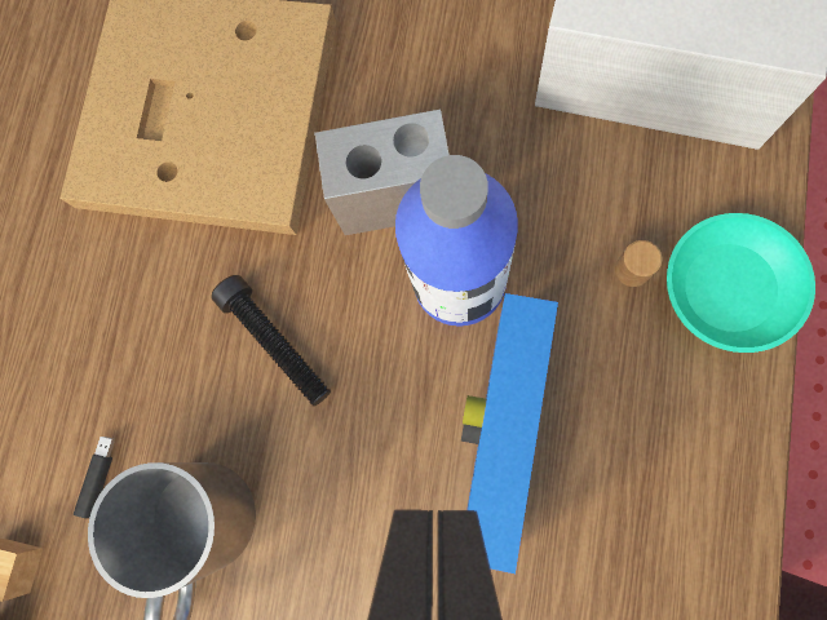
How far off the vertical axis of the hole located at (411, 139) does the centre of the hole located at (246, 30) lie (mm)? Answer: 166 mm
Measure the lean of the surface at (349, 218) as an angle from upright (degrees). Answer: 0 deg
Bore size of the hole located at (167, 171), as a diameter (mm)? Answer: 15 mm
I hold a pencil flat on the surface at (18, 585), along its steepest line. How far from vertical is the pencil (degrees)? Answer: 0 deg
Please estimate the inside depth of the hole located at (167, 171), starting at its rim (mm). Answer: 12 mm
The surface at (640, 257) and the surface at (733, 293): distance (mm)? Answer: 72 mm
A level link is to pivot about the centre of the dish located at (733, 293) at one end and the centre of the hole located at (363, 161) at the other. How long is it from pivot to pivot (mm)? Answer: 240 mm
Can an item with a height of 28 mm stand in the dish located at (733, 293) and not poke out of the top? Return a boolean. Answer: false
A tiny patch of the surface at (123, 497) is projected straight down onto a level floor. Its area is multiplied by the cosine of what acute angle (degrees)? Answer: 90 deg
